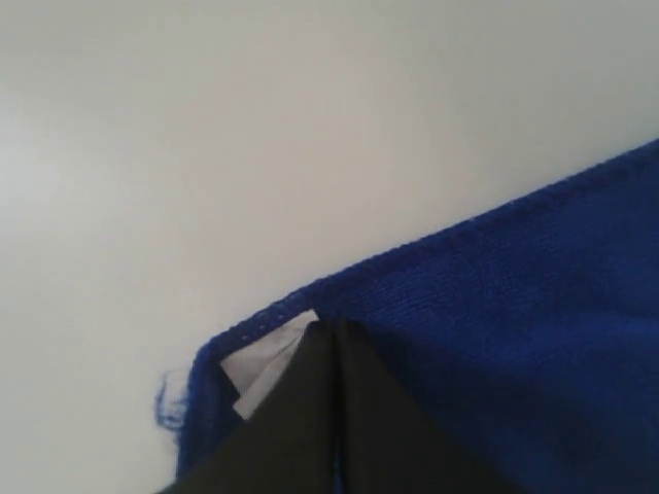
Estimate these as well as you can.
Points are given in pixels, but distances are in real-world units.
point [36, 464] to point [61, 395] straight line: 19mm.
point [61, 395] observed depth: 140mm.
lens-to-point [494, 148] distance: 135mm.
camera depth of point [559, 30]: 136mm.
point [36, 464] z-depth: 138mm.
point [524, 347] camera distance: 122mm.
